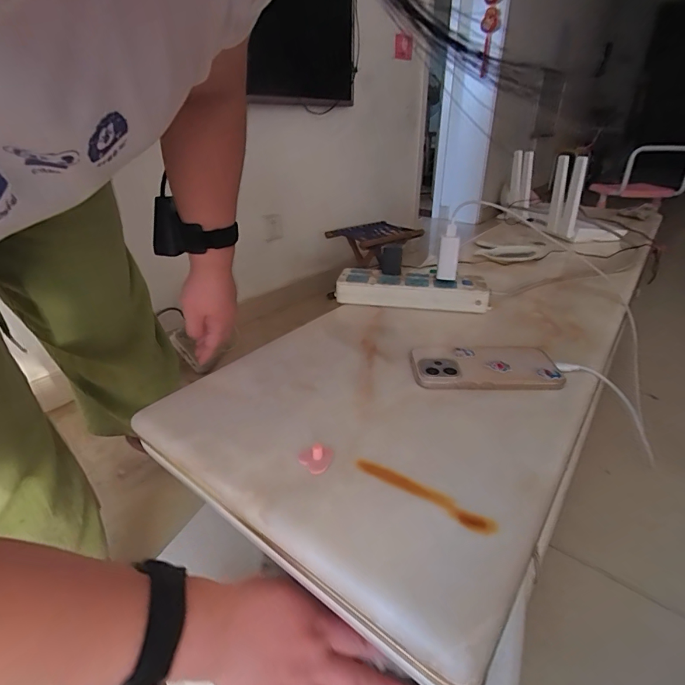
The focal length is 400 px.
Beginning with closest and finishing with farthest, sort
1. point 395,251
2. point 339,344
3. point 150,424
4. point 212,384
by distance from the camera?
1. point 150,424
2. point 212,384
3. point 339,344
4. point 395,251

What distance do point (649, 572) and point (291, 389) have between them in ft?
2.839

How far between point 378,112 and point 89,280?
1796 mm

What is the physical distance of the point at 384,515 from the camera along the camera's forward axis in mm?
291

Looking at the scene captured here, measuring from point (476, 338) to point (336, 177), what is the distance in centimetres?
161.3

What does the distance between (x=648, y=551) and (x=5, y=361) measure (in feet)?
3.669

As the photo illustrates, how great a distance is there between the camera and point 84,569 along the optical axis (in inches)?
9.83

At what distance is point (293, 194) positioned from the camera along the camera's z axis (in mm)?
1875

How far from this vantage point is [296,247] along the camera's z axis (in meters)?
1.943

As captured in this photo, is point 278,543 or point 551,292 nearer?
point 278,543

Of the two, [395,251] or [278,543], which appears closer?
[278,543]

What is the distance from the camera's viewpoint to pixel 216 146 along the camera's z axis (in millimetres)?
412

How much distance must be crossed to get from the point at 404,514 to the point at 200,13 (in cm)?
33.4

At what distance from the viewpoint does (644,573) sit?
2.652ft

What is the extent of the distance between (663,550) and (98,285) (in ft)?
3.652

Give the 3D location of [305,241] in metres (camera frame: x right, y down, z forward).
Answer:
(-0.181, -0.488, 1.948)

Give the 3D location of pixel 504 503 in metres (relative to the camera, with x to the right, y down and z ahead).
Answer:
(0.121, 0.120, 0.301)

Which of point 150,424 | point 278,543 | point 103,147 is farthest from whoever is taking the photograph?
point 150,424

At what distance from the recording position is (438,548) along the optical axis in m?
0.269

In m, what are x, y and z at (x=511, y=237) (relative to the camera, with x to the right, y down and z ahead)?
(0.483, -0.298, 1.150)

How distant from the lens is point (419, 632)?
0.228 meters

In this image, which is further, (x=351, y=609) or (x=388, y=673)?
(x=388, y=673)

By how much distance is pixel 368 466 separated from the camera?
0.334 m
